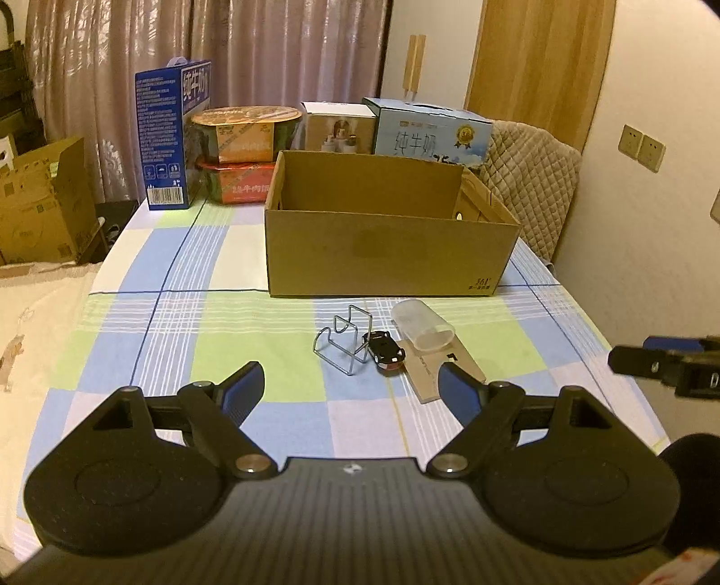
Find an open cardboard box and give the pixel.
Answer: 387,251
Can you tell if the point at 277,101 is more than 80 centimeters away from the camera? True or false?
Answer: True
Under 50 centimeters from the camera, the desk @ 188,341? True or false?
Answer: True
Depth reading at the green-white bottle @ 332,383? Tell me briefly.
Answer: I can't spot any green-white bottle.
